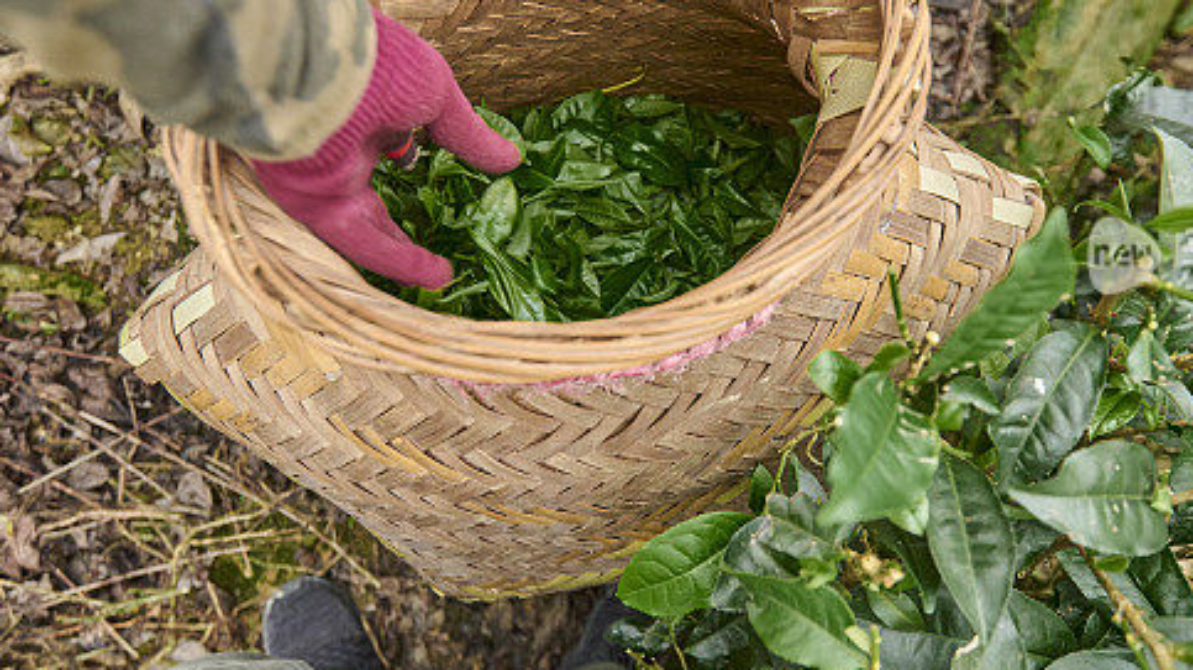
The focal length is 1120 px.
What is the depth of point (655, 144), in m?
0.658
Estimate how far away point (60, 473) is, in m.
0.694
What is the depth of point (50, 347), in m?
0.697
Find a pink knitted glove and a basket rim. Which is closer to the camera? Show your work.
Pink knitted glove: pixel (384, 134), depth ≈ 46.6 cm
Basket rim: pixel (645, 330), depth ≈ 40.0 cm
Depths: 40.0 < 46.6
Closer: basket rim
